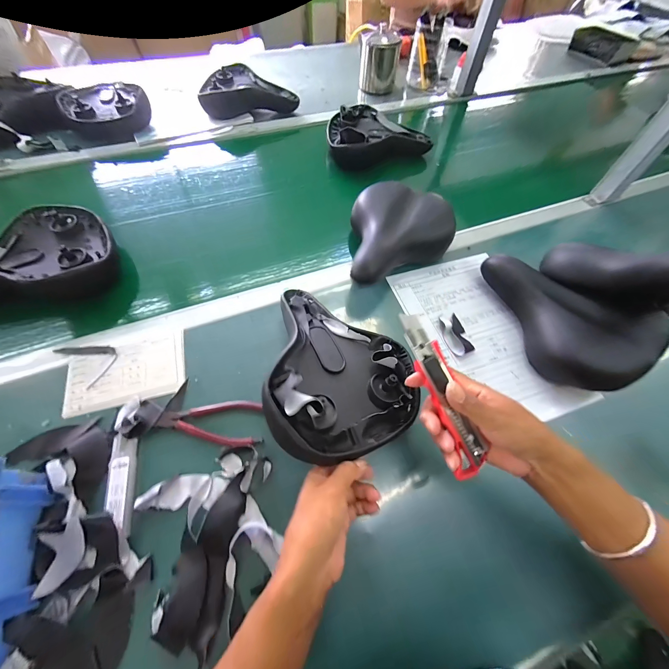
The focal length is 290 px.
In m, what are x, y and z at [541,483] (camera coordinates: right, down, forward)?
(0.188, 0.135, 0.258)

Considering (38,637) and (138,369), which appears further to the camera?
(138,369)

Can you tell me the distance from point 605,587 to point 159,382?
1.838 feet

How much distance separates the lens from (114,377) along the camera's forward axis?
1.301 feet

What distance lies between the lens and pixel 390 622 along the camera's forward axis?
0.343m

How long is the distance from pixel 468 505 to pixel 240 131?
3.106 feet

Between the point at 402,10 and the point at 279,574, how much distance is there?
2036mm

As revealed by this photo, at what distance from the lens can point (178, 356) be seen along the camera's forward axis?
1.356 ft

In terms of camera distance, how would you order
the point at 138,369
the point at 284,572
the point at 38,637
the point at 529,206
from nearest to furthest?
the point at 284,572
the point at 38,637
the point at 138,369
the point at 529,206

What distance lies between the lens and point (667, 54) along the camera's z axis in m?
1.289

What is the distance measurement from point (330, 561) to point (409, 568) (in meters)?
0.204

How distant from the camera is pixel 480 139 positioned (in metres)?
1.415

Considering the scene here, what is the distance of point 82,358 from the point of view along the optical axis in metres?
0.408

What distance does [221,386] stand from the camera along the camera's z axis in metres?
0.391

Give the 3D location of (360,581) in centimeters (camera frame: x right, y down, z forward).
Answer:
(3.3, 31.8, 36.8)

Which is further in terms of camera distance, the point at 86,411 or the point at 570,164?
the point at 570,164

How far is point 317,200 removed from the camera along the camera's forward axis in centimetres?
72.7

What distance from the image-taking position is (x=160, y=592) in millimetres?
281

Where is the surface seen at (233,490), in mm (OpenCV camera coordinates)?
(-113, 173, 317)

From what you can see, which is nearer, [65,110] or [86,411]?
[86,411]

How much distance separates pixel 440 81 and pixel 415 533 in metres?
1.247

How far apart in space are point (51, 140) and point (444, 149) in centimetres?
115.1

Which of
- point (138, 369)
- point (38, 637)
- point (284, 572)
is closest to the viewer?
point (284, 572)
